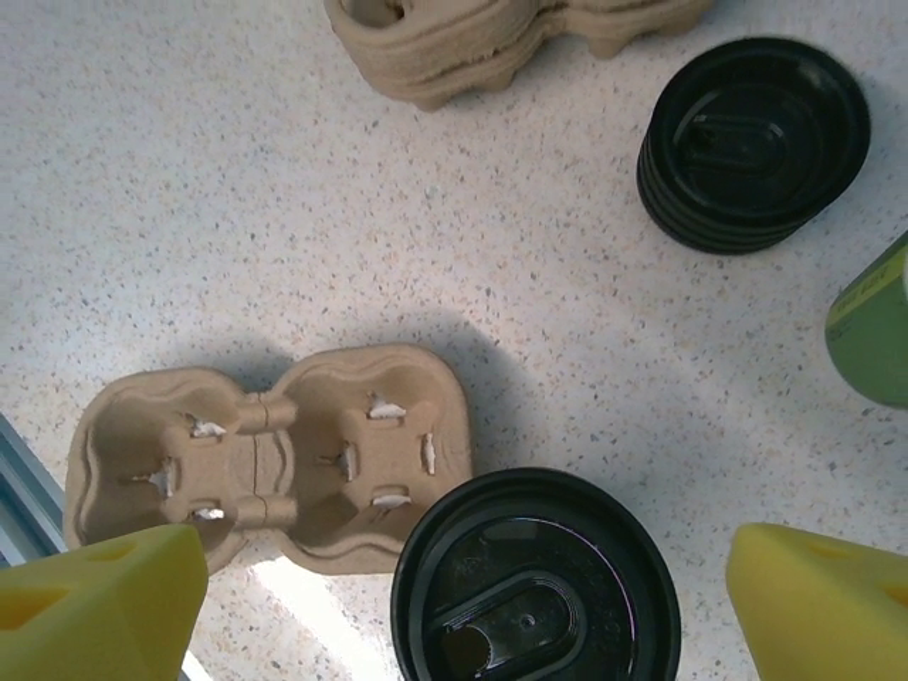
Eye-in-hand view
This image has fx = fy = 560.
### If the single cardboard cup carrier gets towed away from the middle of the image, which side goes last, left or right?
right

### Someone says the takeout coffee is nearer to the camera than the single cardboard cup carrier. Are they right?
yes

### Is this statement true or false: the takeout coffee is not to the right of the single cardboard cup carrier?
false

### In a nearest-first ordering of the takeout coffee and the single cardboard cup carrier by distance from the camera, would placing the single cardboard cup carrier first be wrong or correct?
wrong

